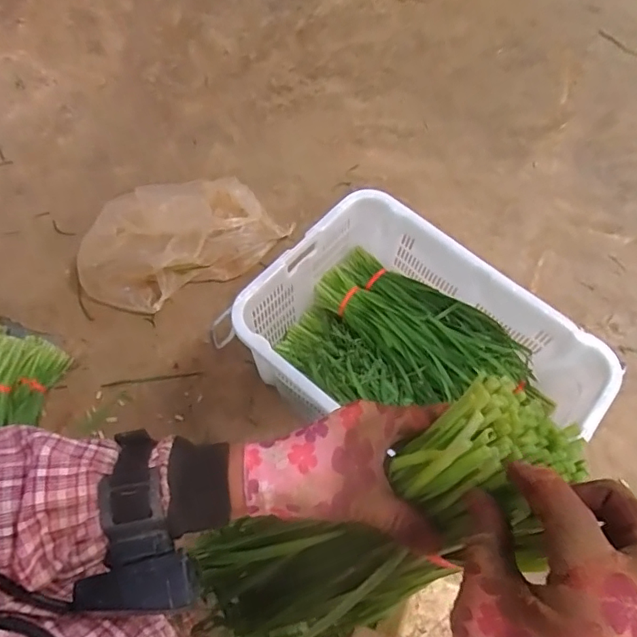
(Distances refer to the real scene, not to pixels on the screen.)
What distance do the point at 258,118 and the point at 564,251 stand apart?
3.543 feet

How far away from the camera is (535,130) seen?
180.7 cm

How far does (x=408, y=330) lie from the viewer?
1.150 meters

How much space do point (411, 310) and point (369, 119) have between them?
0.892m

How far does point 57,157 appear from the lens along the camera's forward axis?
1.618 m

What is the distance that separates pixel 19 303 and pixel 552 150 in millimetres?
1720

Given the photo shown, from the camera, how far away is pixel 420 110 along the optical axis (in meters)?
1.814

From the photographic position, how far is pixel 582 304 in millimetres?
1496

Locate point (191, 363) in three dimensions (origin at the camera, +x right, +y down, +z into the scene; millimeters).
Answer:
(-333, 117, 1353)

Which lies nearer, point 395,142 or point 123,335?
point 123,335

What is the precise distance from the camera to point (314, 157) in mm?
1664

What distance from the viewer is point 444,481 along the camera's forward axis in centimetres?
29.6

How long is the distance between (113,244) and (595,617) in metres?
1.353

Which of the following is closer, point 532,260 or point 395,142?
point 532,260

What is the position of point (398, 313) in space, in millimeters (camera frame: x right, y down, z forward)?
(184, -11, 1186)

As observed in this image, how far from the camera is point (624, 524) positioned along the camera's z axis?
233mm

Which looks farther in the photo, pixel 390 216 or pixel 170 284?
pixel 170 284

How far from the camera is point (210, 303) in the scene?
1428mm

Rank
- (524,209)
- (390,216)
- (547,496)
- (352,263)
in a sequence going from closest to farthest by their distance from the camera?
1. (547,496)
2. (390,216)
3. (352,263)
4. (524,209)

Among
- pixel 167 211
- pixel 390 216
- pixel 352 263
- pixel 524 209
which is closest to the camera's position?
pixel 390 216

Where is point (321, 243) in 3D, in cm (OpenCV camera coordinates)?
(0.7, -16.9, 116.5)

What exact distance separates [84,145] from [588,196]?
163.5 centimetres

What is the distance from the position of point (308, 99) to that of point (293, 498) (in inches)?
67.83
